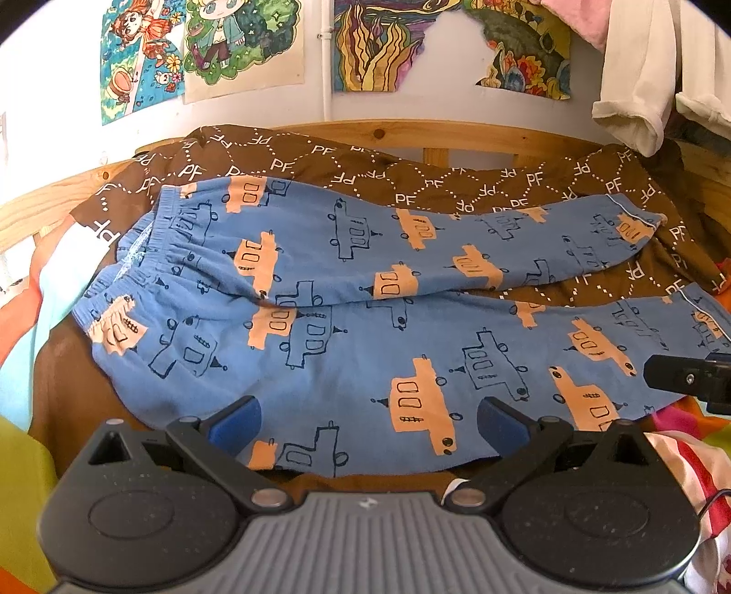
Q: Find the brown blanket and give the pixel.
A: (457, 183)
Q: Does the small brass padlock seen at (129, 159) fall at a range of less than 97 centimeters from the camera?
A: I don't see the small brass padlock anywhere in the frame.
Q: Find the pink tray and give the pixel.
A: I don't see a pink tray.
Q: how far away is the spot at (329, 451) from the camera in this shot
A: 18.8 centimeters.
